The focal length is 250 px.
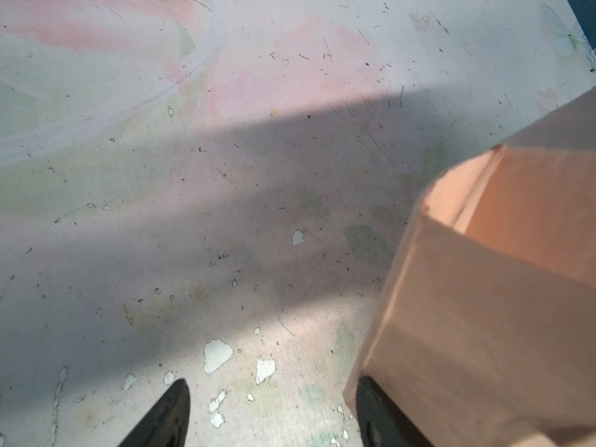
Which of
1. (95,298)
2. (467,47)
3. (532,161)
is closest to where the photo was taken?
(532,161)

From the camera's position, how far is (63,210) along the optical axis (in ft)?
0.50

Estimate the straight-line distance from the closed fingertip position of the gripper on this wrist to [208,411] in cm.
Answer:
9.8

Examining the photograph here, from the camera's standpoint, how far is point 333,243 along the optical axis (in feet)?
0.70

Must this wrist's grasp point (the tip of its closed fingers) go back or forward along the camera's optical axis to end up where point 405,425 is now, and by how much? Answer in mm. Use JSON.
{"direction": "back", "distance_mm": 21}

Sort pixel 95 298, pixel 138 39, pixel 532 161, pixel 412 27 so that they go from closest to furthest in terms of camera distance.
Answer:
pixel 532 161 < pixel 95 298 < pixel 138 39 < pixel 412 27

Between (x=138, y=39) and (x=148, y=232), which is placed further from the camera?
(x=138, y=39)

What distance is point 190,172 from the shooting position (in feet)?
0.62

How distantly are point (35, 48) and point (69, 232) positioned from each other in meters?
0.14

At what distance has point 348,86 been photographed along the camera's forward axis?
10.46 inches

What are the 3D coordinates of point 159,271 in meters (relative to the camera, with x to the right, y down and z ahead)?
(-0.097, 0.032, 0.164)

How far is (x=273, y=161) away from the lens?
216mm

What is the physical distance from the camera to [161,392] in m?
0.14

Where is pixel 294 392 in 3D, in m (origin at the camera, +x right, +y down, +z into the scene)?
(-0.003, 0.113, 0.173)

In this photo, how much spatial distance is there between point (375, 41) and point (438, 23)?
103 mm

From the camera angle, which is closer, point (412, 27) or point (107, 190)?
point (107, 190)

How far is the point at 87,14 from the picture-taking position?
19.5cm

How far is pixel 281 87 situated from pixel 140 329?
218 mm

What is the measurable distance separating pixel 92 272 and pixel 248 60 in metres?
0.21

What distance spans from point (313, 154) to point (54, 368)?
23.3 centimetres

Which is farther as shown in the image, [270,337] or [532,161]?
[270,337]

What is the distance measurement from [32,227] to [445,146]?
363 mm

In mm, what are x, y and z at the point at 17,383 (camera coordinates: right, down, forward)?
(-164, 86, 122)

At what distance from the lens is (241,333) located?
0.562ft

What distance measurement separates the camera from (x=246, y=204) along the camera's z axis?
0.20 m

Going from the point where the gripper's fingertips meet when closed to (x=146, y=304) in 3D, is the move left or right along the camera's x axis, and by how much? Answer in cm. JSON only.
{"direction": "left", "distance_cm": 9.1}

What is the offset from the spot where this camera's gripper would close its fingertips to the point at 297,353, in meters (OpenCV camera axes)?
(0.010, 0.032, 0.092)
